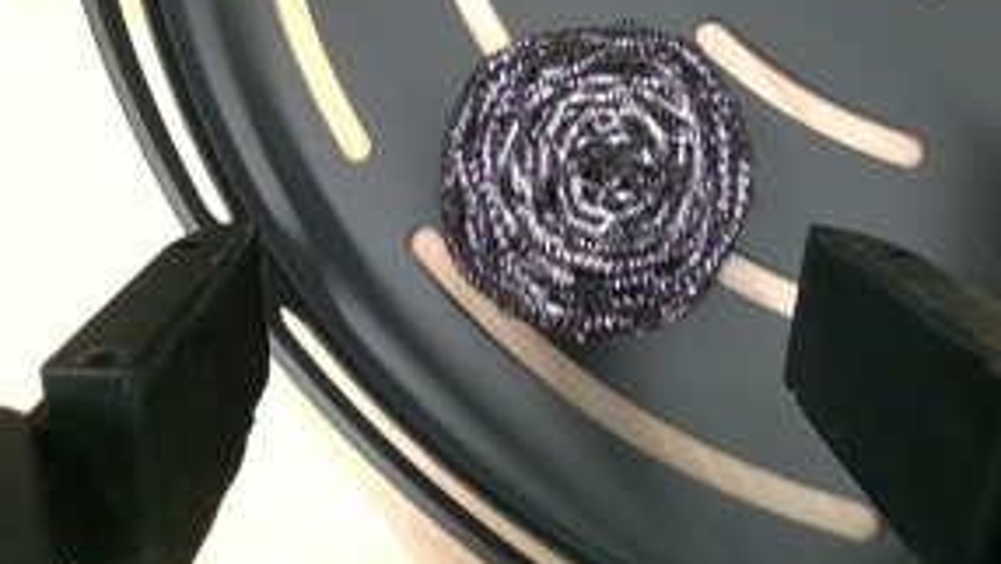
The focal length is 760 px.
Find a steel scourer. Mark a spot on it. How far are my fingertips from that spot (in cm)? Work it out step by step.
Where the fingertips would meet: at (514, 254), depth: about 11.2 cm
Steel scourer: at (600, 176), depth: about 13.4 cm
Ahead = object depth - fingertip depth = 13.4 - 11.2 = 2.2 cm
Right of the fingertips: about 1.7 cm
Down from the fingertips: about -1.2 cm
Distance = sqrt(ahead^2 + right^2 + down^2) = sqrt(2.2^2 + 1.7^2 + (-1.2)^2) = 3.0 cm
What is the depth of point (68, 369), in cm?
6.5
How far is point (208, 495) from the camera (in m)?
0.080
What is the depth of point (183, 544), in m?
0.074
